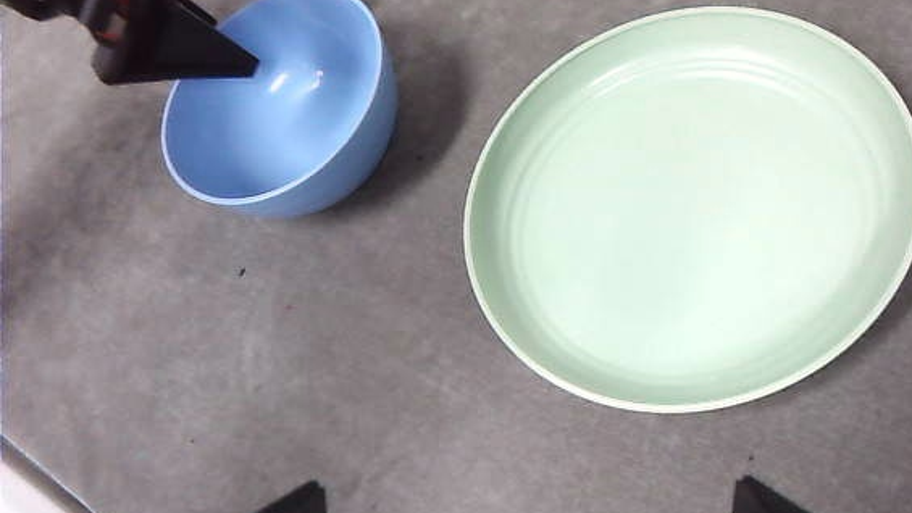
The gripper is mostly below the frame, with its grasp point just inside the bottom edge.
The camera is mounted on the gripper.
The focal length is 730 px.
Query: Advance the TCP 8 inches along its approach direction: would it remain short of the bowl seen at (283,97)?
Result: Yes.
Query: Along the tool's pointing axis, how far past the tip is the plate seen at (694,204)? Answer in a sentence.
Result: Projected onto the approach axis, the distance from the fingertips to the plate seen at (694,204) comes to 24 centimeters.
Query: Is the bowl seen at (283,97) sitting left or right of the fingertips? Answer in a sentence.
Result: From the hand's current position, the bowl seen at (283,97) is to the left.
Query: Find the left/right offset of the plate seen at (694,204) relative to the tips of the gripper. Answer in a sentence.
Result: The TCP must translate sideways to align with the plate seen at (694,204), by 8 centimeters right.
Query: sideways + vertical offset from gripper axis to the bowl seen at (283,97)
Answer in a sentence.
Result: To center the bowl seen at (283,97) on the tool axis, the gripper moves 15 centimeters left and 4 centimeters up.
